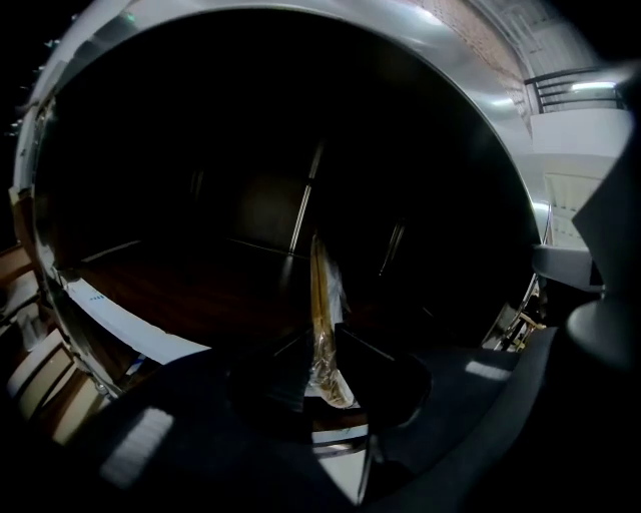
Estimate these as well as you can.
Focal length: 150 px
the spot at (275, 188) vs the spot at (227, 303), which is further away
The spot at (275, 188)
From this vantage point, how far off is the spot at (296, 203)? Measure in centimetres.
~45.0 centimeters
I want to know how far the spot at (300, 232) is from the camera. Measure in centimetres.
~47.4 centimeters
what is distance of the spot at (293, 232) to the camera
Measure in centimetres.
~47.2 centimeters
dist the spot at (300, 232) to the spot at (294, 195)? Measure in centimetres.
~11.7 centimeters
